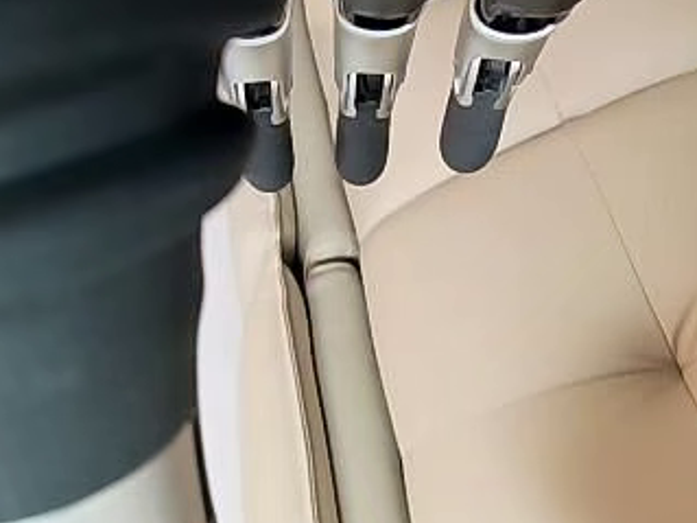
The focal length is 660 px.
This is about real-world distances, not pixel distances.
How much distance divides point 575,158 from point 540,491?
26.8cm

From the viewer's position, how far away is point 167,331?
0.07m

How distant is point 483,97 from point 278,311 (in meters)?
0.54

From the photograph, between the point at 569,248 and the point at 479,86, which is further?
the point at 569,248

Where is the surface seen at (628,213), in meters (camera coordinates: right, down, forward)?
(0.216, -0.038, 0.524)

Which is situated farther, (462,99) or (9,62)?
(462,99)

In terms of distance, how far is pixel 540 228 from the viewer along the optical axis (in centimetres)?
56.2

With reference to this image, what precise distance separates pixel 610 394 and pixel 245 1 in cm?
47.7

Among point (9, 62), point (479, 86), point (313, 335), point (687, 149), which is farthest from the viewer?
point (313, 335)

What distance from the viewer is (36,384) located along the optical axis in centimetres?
6.0

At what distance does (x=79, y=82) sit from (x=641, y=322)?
1.631ft

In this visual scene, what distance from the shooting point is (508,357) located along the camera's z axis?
538 millimetres

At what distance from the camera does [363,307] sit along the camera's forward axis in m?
0.71

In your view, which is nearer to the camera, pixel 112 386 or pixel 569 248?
pixel 112 386

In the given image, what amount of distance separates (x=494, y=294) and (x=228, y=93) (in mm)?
466

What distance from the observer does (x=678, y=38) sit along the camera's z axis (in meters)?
0.56

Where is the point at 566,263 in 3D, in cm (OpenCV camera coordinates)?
(17.3, 0.1, 53.7)

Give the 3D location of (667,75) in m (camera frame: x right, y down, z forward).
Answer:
(0.263, -0.154, 0.555)

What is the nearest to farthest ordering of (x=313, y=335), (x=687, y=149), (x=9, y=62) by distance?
(x=9, y=62)
(x=687, y=149)
(x=313, y=335)

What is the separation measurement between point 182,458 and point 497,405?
484 millimetres

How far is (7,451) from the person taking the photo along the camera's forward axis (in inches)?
2.46

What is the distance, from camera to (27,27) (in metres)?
0.05

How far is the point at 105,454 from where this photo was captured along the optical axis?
6.7 centimetres
